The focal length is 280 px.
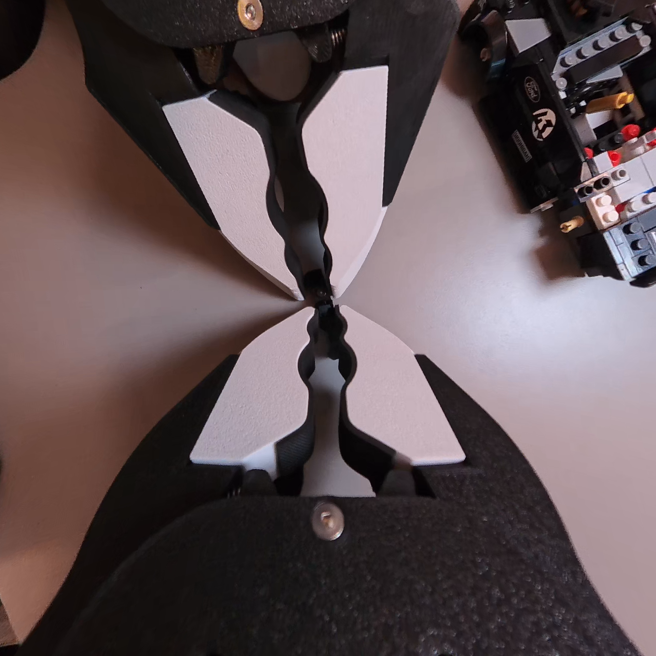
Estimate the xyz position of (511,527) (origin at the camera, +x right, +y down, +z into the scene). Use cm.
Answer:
(3.5, 3.8, 5.2)

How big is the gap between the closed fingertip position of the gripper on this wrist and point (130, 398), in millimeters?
126

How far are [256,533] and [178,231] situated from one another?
15.9cm

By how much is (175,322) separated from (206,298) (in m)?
0.02

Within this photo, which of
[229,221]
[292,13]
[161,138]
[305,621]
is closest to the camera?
[305,621]

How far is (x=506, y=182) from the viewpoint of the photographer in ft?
0.50

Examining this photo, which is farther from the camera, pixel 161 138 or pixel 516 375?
pixel 516 375

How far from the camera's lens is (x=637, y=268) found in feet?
0.41

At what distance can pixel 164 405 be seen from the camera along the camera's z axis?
0.16 meters

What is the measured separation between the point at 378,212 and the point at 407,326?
72mm

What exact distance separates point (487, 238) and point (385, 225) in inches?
2.24

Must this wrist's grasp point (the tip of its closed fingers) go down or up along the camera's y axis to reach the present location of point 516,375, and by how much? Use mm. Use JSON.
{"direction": "down", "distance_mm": 35}

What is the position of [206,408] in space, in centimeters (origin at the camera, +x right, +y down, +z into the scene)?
(-3.3, 2.2, 7.6)

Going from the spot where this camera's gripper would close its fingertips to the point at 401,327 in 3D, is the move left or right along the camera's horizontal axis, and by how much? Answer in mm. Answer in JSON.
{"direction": "right", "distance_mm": 42}

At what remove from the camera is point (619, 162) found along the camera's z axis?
0.13 metres

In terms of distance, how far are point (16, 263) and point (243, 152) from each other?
16.8cm

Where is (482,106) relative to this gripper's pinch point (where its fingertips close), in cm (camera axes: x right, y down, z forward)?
(8.4, -11.3, 0.6)

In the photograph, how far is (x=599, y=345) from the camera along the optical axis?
0.15 meters

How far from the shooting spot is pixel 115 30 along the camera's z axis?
0.07 meters

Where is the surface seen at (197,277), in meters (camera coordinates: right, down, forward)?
(-0.074, -0.029, 0.157)

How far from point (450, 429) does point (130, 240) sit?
185mm

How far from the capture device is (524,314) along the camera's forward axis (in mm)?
154

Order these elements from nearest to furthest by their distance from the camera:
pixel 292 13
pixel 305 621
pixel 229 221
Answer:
1. pixel 305 621
2. pixel 292 13
3. pixel 229 221

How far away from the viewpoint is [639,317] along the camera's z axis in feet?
0.50

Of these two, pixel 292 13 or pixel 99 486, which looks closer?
pixel 292 13

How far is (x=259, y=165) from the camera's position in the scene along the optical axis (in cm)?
9.3

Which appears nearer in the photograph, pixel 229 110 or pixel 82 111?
pixel 229 110
